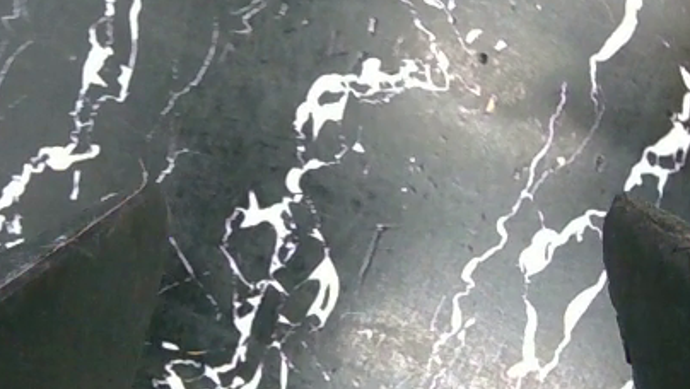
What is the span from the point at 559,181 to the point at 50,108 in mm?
206

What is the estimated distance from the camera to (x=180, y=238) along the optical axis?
11.90 inches

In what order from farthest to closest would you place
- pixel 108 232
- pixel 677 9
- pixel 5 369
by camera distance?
pixel 677 9 → pixel 108 232 → pixel 5 369

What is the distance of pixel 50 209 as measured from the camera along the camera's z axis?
302 mm

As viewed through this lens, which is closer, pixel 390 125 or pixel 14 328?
pixel 14 328

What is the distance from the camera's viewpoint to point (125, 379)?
0.447ft

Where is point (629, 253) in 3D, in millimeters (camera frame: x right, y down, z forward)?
(52, 11, 133)

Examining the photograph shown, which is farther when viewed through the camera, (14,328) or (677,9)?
(677,9)

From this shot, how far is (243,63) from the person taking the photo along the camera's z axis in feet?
0.968

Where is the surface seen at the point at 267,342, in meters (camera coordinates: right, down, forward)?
(-0.030, 0.058, 0.306)

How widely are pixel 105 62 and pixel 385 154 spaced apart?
0.117m

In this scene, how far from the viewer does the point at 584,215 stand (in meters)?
0.300

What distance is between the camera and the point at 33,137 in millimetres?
299

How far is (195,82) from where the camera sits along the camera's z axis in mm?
296

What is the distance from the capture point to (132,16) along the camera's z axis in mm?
293

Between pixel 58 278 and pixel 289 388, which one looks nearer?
pixel 58 278

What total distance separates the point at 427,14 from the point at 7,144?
175mm

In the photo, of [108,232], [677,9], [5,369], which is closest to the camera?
[5,369]

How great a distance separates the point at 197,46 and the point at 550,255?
166 mm

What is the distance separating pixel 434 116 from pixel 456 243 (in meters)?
0.052

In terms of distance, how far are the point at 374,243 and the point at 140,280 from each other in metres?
0.168

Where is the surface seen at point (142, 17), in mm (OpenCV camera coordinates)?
(-80, -71, 293)

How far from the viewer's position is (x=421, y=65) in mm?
294
